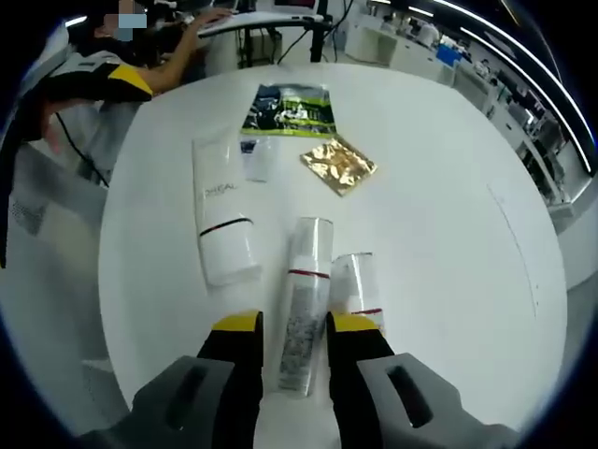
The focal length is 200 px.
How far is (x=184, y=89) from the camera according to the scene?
0.974 ft

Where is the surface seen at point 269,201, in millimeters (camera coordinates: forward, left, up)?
(177, 23, 22)

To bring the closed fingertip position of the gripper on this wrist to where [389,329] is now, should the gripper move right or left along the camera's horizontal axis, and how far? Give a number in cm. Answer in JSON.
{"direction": "right", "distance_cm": 6.4}

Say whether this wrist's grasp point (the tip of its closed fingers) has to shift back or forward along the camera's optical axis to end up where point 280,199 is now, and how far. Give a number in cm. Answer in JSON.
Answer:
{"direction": "forward", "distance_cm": 5.1}

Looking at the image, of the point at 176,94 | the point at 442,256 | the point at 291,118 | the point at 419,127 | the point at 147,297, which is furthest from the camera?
the point at 176,94

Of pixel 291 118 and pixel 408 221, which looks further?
pixel 291 118

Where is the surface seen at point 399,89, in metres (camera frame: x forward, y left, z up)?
(0.342, -0.248, 0.325)

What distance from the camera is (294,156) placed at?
205 millimetres

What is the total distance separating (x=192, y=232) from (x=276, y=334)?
4.35 inches

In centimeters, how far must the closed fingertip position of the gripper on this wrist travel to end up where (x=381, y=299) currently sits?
6.1

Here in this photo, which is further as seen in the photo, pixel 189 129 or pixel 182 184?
pixel 189 129

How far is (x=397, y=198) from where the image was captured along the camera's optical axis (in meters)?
0.188

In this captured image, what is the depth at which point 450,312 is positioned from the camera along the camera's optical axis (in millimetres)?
135

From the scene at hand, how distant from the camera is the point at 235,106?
25.2cm

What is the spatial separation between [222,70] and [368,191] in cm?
173.5

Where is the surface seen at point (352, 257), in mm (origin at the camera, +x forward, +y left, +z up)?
(134, -40, -23)

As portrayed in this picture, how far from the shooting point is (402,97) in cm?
31.7

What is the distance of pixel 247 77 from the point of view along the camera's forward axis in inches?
12.21

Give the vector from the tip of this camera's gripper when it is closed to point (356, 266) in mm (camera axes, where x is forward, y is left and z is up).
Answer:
(3, -31, 27)

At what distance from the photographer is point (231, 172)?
0.158 meters

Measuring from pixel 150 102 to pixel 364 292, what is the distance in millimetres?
505

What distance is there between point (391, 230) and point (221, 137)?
20.2 centimetres

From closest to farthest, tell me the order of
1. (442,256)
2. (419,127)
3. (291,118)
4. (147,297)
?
(147,297) < (442,256) < (291,118) < (419,127)

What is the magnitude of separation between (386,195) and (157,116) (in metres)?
0.384

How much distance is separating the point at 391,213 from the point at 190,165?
0.732 feet

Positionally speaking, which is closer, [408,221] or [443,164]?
[408,221]

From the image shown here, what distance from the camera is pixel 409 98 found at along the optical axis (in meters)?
0.323
